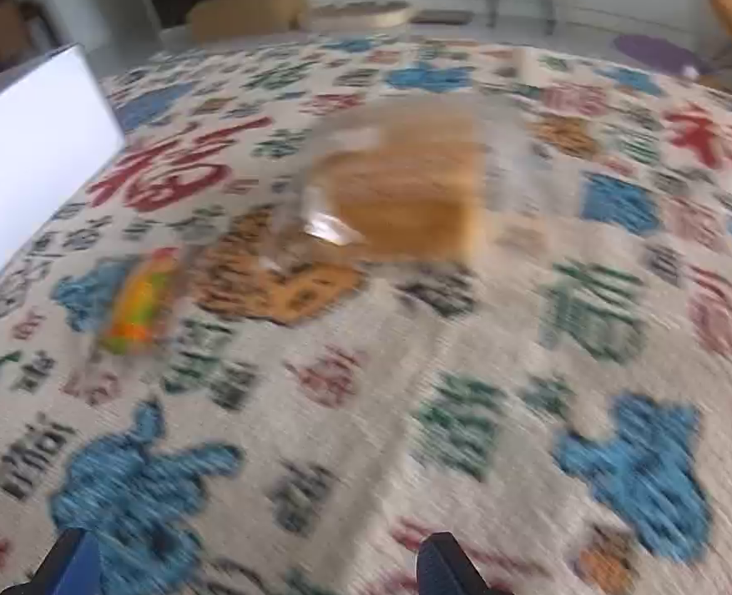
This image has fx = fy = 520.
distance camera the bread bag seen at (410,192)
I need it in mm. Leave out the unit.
190
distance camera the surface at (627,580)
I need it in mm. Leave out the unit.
119
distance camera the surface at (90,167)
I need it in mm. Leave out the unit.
345
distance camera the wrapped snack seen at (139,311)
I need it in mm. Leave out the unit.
198
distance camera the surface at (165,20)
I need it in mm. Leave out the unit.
2932
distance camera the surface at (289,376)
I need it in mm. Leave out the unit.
186
